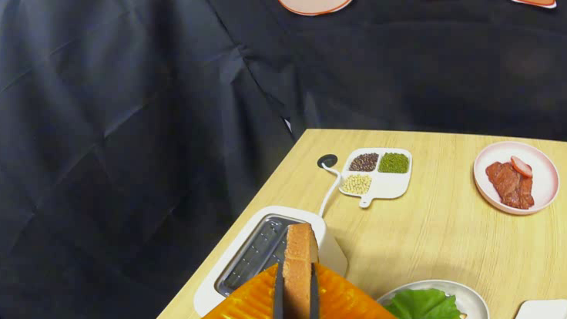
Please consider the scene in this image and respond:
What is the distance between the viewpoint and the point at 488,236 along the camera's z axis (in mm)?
306

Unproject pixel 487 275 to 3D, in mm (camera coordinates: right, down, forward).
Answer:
(317, 209, 256)

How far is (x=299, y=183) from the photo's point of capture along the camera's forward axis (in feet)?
2.078

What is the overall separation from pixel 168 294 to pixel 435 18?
1.422 m

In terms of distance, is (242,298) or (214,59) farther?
(214,59)

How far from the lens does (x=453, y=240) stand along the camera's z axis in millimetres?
340

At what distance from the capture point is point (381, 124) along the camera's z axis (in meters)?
0.839

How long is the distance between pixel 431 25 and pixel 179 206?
3.504 feet

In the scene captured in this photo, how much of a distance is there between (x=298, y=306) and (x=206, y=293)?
0.736 feet

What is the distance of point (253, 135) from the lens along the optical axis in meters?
1.073

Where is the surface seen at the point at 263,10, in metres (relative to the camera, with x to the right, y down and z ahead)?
(-0.076, -0.594, 0.733)

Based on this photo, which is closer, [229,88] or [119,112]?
[119,112]

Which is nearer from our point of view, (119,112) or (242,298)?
(242,298)

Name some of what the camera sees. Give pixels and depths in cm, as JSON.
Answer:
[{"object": "round plate", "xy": [475, 315], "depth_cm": 20.1}, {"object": "wooden table", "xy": [437, 230], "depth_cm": 37.2}, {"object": "white toaster", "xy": [260, 250], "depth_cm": 31.4}, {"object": "leafy greens", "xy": [427, 309], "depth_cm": 25.2}]

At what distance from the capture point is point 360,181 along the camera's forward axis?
1.750 feet

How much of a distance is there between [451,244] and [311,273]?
0.353 m

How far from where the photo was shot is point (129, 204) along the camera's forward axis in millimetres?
761

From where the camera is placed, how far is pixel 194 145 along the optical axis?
37.30 inches
